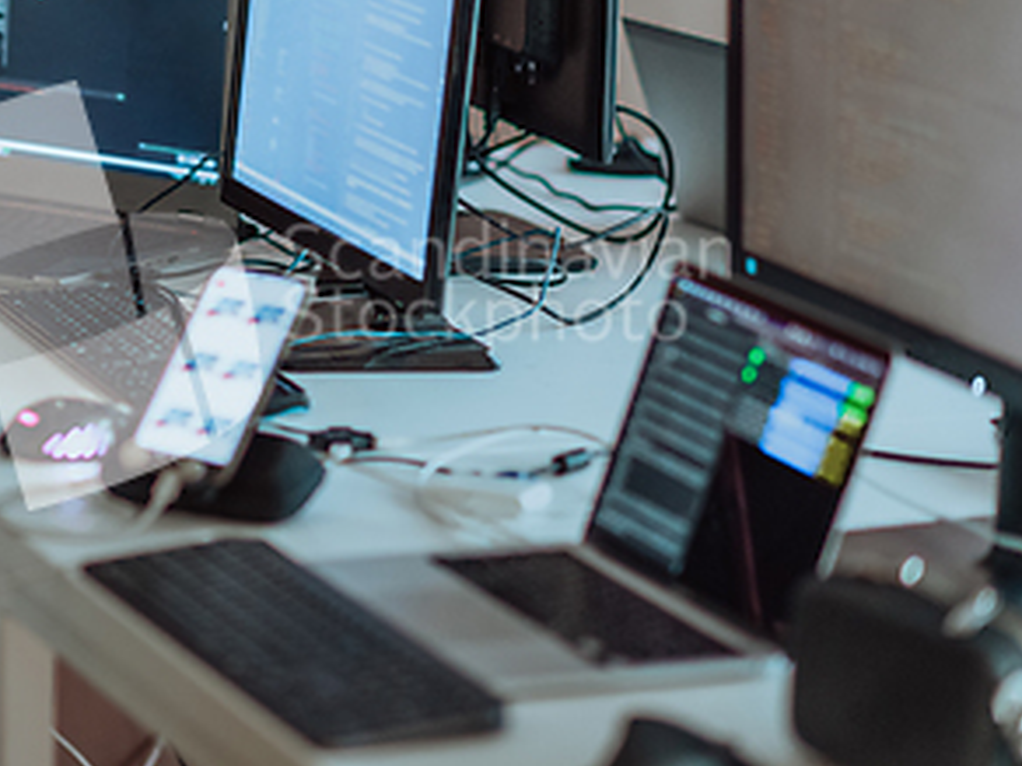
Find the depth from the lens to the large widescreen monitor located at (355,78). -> 202 cm
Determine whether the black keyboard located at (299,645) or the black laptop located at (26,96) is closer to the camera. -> the black keyboard
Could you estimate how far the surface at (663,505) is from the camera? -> 164 cm
